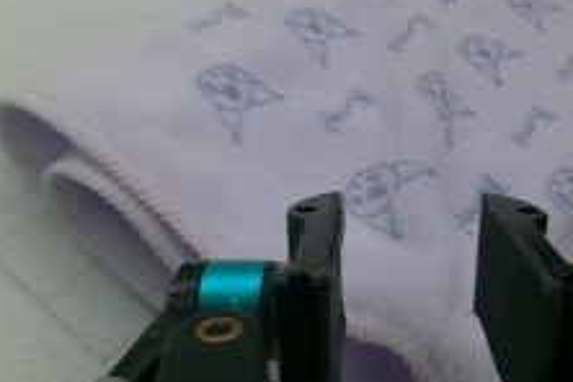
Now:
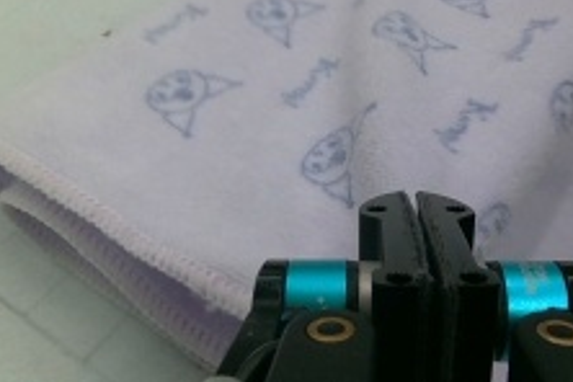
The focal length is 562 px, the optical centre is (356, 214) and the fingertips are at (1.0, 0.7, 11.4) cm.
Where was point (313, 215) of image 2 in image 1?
[360, 246]
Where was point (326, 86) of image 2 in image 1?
[362, 118]
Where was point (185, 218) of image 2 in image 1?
[233, 224]
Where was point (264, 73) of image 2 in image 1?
[305, 89]
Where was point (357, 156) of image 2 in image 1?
[399, 195]
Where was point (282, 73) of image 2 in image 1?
[321, 93]
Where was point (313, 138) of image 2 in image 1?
[353, 169]
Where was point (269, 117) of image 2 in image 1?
[311, 138]
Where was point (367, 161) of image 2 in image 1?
[409, 202]
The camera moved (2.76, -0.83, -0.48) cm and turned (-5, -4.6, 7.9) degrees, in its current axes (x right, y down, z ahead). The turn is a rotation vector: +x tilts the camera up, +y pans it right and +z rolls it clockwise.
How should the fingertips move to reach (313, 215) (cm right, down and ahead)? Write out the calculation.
In image 1: (360, 246)
Lens distortion: small
With the camera's turn undone = (360, 246) rotated by (5, 4.6, -7.9) degrees = (406, 193)
Disparity in x = 406 − 313 = 93 px
Pixels from centre = 406 − 356 = 50 px
Depth = (focal length × move right − pixels from centre × move ahead) ÷ disparity = (562 × 2.76 − 50 × (-0.48)) ÷ 93 = (1551.12 − (-24)) ÷ 93 = 1575.12 ÷ 93 = 16.9 cm
Right of the camera = (x − centre x) × depth ÷ focal length = (313 − 356) × 16.9 ÷ 562 = -1.3 cm
Down from the camera = (y − centre y) × depth ÷ focal length = (215 − 214) × 16.9 ÷ 562 = 0.0 cm
Offset = (right, down, depth) − fingertips = (-1.3, 0.0, 16.9) − (1.0, 0.7, 11.4) = (-2.3, -0.7, 5.5) cm
Is that point where the fingertips would close? no
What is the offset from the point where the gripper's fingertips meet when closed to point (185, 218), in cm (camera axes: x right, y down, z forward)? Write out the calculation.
In image 1: (233, 224)
Lens distortion: small
With the camera's turn undone = (233, 224) rotated by (5, 4.6, -7.9) degrees = (278, 189)
Disparity in x = 278 − 185 = 93 px
Pixels from centre = 278 − 356 = -78 px
Depth = (focal length × move right − pixels from centre × move ahead) ÷ disparity = (562 × 2.76 − (-78) × (-0.48)) ÷ 93 = (1551.12 − 37.44) ÷ 93 = 1513.68 ÷ 93 = 16.3 cm
Right of the camera = (x − centre x) × depth ÷ focal length = (185 − 356) × 16.3 ÷ 562 = -5.0 cm
Down from the camera = (y − centre y) × depth ÷ focal length = (218 − 214) × 16.3 ÷ 562 = 0.1 cm
Offset = (right, down, depth) − fingertips = (-5.0, 0.1, 16.3) − (1.0, 0.7, 11.4) = (-6.0, -0.6, 4.9) cm
Is that point where the fingertips would close? no
